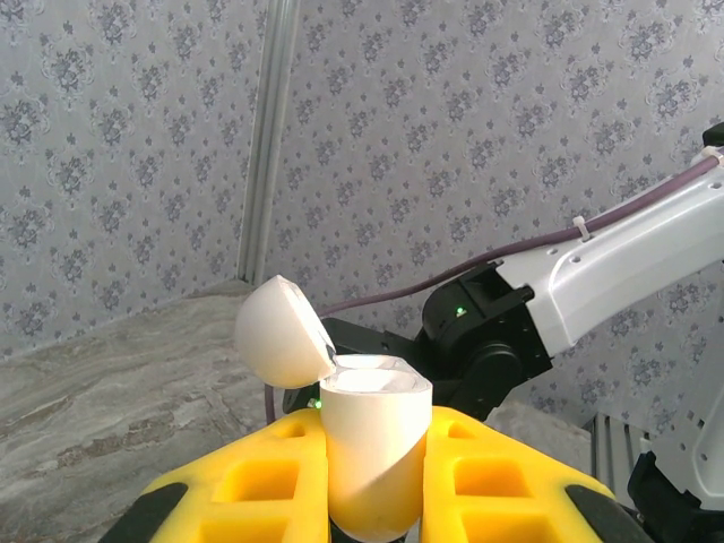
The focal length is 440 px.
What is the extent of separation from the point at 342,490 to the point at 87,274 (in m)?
0.715

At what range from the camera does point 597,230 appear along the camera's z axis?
10.59 inches

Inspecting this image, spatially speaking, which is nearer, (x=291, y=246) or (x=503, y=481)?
(x=503, y=481)

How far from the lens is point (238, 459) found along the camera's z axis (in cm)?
7.0

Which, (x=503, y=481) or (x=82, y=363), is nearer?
(x=503, y=481)

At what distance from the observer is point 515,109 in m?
0.649

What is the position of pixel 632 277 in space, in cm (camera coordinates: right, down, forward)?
(16.4, 0.4, 26.4)

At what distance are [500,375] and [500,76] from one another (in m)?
0.538

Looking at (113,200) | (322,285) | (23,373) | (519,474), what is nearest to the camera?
(519,474)

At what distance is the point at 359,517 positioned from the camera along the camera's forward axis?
75mm

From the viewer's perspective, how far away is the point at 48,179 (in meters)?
0.570

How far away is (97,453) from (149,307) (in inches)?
14.03

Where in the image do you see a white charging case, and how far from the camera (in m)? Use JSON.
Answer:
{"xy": [373, 447], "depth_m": 0.074}

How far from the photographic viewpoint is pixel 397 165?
2.424 feet

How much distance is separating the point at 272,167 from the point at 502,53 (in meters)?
0.443

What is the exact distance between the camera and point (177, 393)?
0.572 m

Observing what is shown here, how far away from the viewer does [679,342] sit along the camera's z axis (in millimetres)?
610

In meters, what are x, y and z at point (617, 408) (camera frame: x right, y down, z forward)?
(0.389, 0.207, 0.664)
